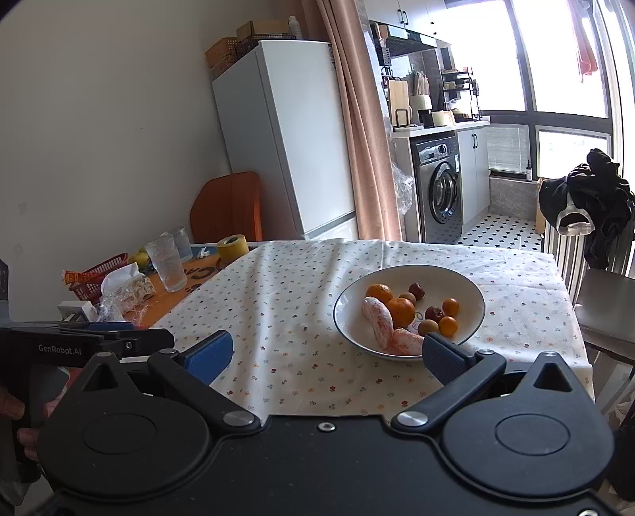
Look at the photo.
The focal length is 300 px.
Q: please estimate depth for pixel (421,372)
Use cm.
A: Somewhere near 32.1 centimeters.
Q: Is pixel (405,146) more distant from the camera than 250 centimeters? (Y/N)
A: N
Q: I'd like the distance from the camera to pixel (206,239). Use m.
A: Around 1.430 meters.
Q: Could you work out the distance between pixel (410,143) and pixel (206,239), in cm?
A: That's roughly 127.1 centimeters.
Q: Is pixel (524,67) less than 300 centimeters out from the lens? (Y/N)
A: Y
